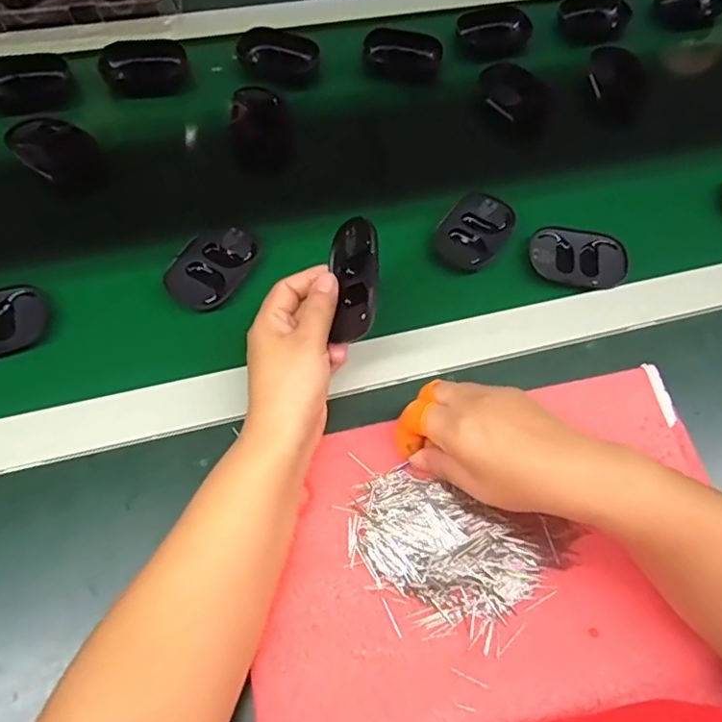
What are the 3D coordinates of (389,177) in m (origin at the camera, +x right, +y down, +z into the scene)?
(0.033, -0.206, 0.628)

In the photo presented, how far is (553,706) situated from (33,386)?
0.523 metres

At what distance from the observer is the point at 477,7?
634 mm

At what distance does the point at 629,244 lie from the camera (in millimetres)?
583

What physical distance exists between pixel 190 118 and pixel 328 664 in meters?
0.551

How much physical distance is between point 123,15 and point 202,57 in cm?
9.0

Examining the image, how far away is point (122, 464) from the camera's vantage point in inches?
16.59

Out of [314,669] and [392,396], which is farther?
[392,396]

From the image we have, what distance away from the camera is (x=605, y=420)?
1.442 ft

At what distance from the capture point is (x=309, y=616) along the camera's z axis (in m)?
0.375

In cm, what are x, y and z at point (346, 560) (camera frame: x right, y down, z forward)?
(-0.9, 13.5, 39.0)

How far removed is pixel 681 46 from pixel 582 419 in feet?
1.800

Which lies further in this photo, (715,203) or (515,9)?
(515,9)

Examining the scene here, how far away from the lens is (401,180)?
62.7 centimetres

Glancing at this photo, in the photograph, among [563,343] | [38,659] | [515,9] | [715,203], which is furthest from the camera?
[515,9]

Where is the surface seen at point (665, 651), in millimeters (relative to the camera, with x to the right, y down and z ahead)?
(200, 190, 371)

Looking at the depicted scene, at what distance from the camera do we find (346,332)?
40.2cm

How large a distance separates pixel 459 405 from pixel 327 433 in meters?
0.108

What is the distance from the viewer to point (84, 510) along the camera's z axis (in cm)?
40.9

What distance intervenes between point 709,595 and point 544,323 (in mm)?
236

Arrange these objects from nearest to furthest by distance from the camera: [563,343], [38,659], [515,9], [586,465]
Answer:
[586,465], [38,659], [563,343], [515,9]

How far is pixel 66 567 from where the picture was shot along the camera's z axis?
0.395 metres

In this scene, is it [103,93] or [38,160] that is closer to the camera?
[38,160]
